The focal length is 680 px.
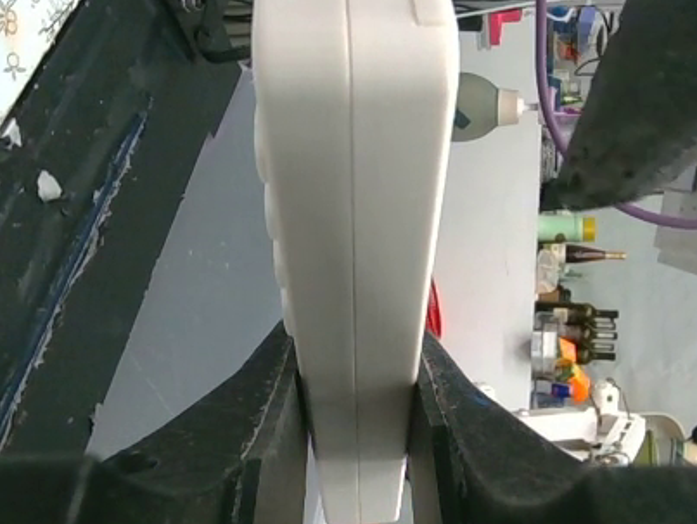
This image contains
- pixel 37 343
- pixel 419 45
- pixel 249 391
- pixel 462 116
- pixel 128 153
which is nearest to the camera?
pixel 419 45

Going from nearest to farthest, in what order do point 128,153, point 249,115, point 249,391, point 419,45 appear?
point 419,45, point 249,391, point 128,153, point 249,115

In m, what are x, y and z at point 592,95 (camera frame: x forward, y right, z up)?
(0.118, 0.043, 0.029)

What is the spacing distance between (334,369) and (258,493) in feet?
0.115

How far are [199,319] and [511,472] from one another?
36.9cm

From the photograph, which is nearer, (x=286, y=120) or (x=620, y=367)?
(x=286, y=120)

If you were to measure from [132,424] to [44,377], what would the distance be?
77mm

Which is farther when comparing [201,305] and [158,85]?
[201,305]

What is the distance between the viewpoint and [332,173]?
7.1 centimetres

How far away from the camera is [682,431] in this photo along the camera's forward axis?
90.14 inches

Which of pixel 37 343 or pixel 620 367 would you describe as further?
pixel 620 367

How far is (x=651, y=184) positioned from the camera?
0.100 m

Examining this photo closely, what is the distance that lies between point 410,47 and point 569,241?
2.695m

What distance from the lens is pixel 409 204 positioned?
7.5 cm

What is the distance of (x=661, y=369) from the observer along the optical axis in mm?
2467

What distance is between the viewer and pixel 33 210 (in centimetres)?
28.6

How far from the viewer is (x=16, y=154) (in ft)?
0.906

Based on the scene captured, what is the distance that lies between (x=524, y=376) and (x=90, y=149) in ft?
7.149

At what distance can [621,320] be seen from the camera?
2545mm

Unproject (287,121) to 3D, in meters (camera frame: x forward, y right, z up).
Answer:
(0.065, -0.006, 0.013)

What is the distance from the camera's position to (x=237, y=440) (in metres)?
0.082

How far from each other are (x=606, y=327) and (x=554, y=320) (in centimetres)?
18.8

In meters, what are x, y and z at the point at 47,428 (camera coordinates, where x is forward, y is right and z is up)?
(0.294, -0.129, -0.071)
